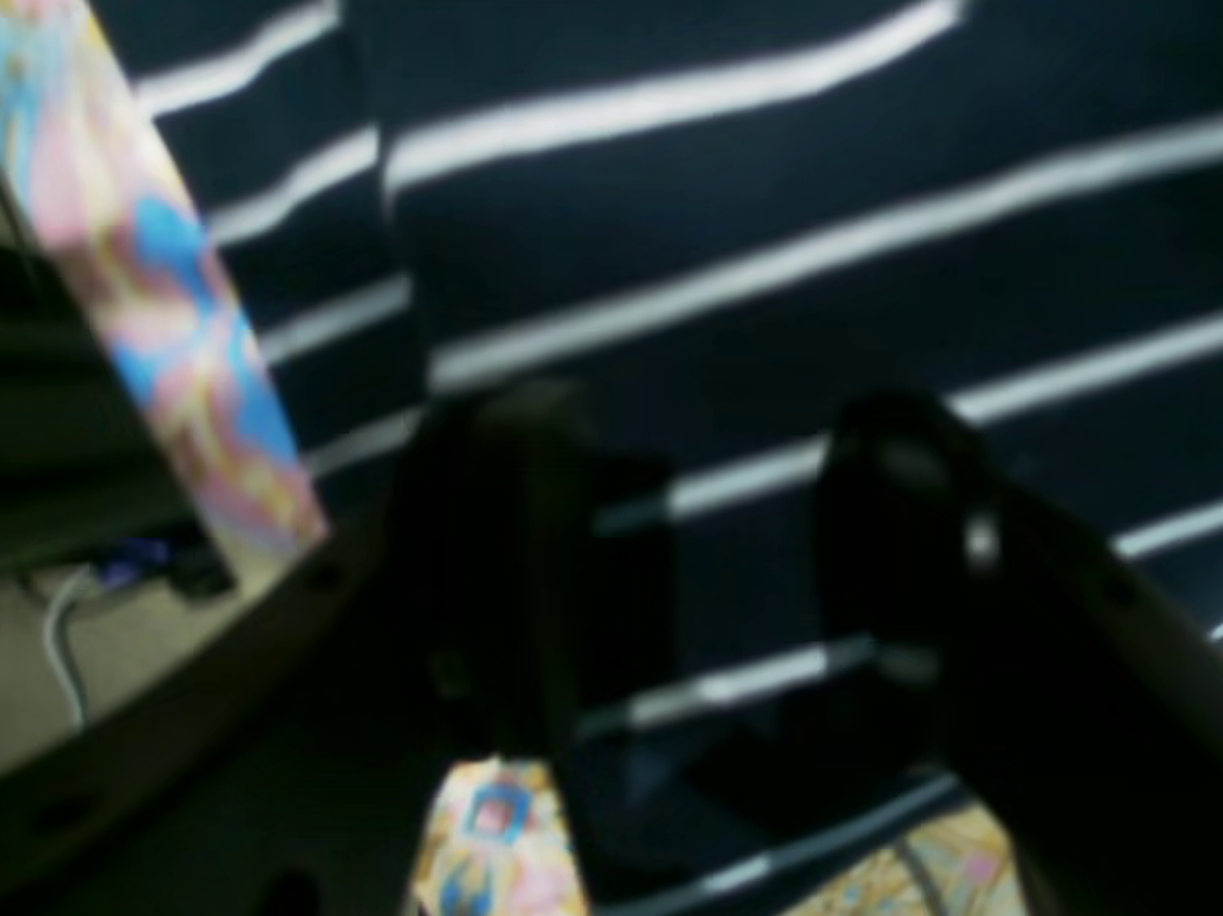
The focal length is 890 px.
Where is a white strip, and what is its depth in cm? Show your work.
Pixel: (557, 122)
Endpoints: (386, 173), (963, 19)
Apparent size = √((963 − 386)² + (173 − 19)²) = 597 px
Real size ≈ 12.1 cm
Distance from the camera = focal length × real size ÷ apparent size = 890 × 12.1 ÷ 597 = 18.0 cm
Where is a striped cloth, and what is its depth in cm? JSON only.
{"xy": [746, 168], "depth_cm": 18.0}
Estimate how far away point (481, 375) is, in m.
0.183
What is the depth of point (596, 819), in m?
0.192
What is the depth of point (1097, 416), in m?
0.195
